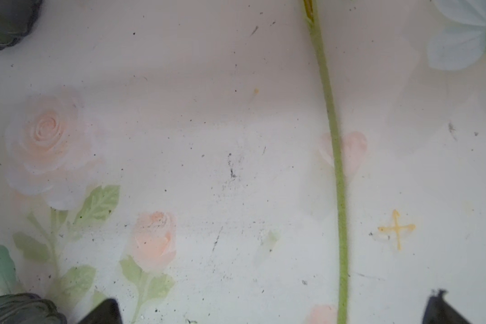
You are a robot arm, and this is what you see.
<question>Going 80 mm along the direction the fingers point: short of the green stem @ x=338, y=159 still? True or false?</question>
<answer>True</answer>
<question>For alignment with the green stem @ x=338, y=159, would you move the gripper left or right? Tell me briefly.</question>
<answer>Looks like right.</answer>
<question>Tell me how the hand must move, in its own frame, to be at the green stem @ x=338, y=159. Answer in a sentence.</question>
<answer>Move 51 mm to the right, 34 mm down and 144 mm forward.</answer>
